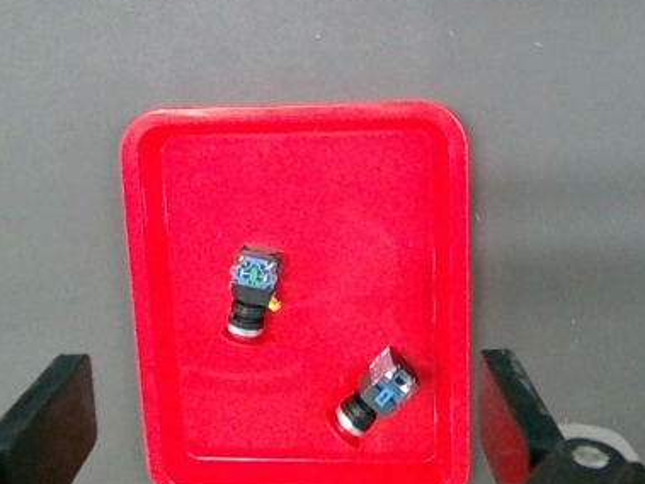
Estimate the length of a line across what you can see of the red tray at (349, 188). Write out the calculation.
True size ≈ 26.7 cm
Edge pixels: (135, 308), (466, 304)
Apparent size = √((466 − 135)² + (308 − 304)²) = 331 px
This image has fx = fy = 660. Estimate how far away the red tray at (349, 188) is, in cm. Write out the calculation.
Depth = focal length × true size / apparent size = 660 × 26.7 / 331 = 53.2 cm
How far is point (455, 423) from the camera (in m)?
0.536
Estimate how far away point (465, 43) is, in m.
0.506
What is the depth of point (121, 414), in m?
0.572
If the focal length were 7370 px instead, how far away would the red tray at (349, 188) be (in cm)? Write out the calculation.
Depth = focal length × true size / apparent size = 7370 × 26.7 / 331 = 594.5 cm
